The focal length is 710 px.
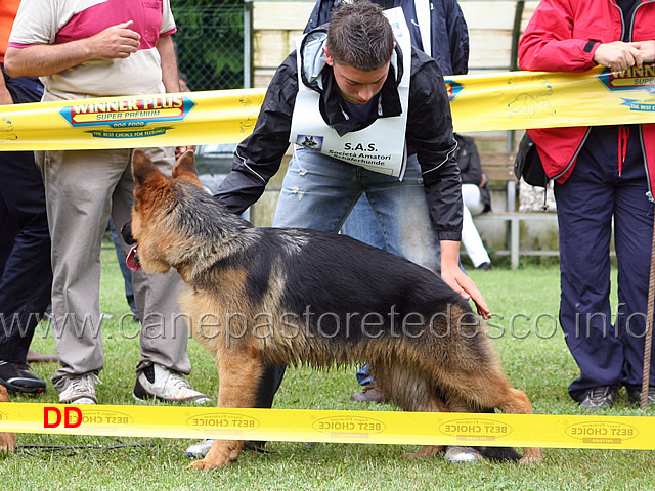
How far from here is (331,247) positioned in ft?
10.8

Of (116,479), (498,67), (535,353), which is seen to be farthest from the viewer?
(498,67)

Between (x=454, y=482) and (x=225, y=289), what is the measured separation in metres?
1.29

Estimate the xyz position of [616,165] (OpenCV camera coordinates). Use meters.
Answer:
(1.70, -0.47, 4.16)

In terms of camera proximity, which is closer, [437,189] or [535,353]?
[437,189]

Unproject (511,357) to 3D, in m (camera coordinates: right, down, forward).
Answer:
(1.40, 0.85, 5.37)

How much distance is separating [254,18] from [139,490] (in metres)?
8.44

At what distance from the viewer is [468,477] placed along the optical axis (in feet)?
10.0

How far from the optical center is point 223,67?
1413cm

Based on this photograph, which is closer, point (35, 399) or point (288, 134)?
point (288, 134)

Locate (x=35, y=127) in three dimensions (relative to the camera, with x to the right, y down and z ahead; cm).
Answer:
(-175, -71, 421)

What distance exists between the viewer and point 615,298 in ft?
25.1

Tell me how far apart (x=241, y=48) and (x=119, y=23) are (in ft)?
33.7

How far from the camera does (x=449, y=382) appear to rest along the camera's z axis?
126 inches

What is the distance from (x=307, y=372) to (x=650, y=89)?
2867 mm

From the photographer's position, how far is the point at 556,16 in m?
4.20

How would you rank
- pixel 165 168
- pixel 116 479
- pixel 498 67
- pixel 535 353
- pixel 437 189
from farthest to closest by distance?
pixel 498 67 → pixel 535 353 → pixel 165 168 → pixel 437 189 → pixel 116 479

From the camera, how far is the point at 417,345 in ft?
10.3

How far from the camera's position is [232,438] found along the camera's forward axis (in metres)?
3.03

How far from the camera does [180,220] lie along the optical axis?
3267mm

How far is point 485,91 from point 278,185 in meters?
6.40

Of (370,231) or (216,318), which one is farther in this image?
(370,231)

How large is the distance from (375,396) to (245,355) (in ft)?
4.77
